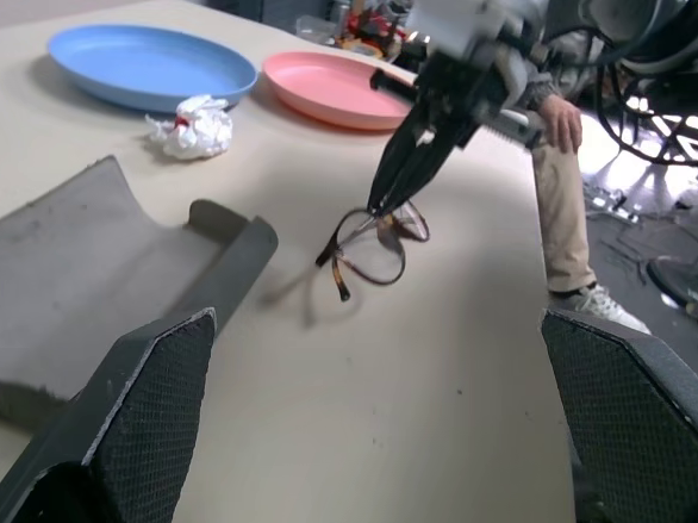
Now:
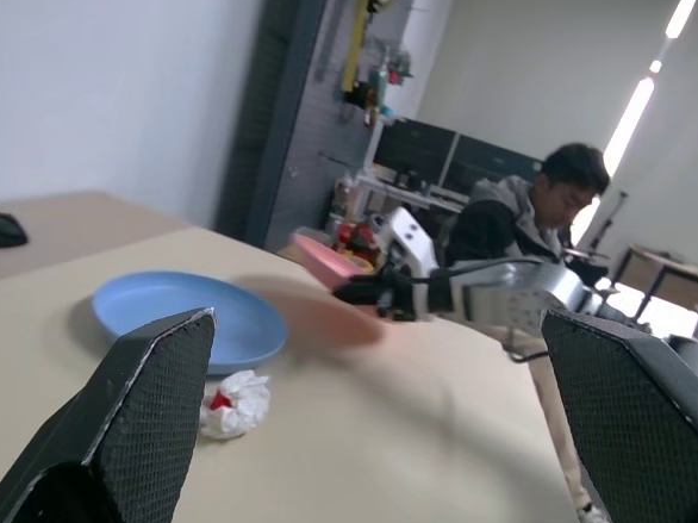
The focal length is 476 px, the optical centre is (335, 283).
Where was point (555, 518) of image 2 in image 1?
[515, 227]
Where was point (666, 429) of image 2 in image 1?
on the gripper
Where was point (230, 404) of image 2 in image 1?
[187, 123]
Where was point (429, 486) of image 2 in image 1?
hidden
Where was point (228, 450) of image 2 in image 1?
[190, 171]
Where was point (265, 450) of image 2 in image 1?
[228, 169]
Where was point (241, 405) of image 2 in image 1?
[198, 125]
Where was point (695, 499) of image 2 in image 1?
on the gripper
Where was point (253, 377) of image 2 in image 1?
[209, 99]
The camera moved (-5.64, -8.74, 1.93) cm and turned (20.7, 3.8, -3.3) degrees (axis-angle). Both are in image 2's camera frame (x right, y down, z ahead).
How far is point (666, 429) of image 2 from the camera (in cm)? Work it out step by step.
In image 1: it moves with the camera, so can't triangulate
Depth ≈ 6.3 cm
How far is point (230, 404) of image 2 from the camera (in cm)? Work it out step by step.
In image 1: (187, 123)
Lens distortion: small
With the camera's turn undone = (187, 123) rotated by (-20.7, -3.8, 3.3) degrees = (165, 290)
Parallax in y = 290 − 404 = -114 px
Pixels from centre = 290 − 283 = 7 px
Depth = (focal length × move down − pixels from centre × move ahead) / parallax = (476 × (-8.74) − 7 × 1.93) / (-114) = (-4160.24 − 13.51) / (-114) = -4173.75 / (-114) = 36.6 cm
